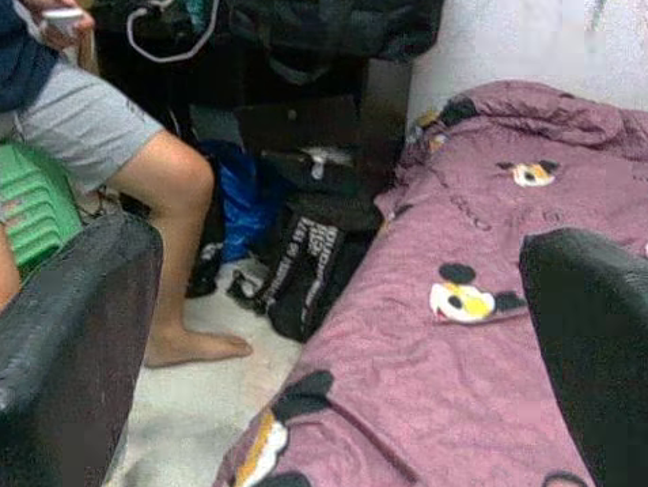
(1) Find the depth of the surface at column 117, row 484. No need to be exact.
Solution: 97 cm
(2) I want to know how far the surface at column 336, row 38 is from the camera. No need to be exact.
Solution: 104 cm
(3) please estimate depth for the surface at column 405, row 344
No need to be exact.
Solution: 70 cm
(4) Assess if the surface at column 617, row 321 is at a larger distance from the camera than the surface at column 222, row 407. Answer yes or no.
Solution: No
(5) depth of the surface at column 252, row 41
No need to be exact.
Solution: 110 cm
